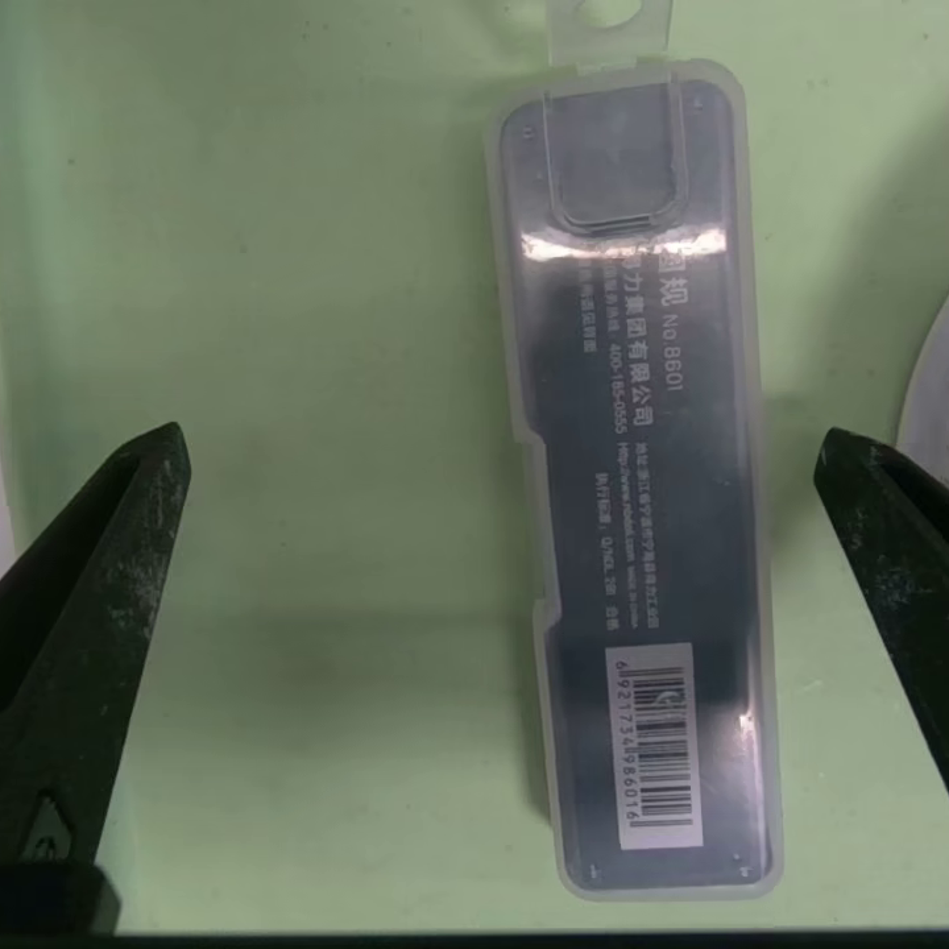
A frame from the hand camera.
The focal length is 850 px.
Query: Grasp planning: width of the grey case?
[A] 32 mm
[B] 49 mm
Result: A
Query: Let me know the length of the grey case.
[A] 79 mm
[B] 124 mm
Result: B
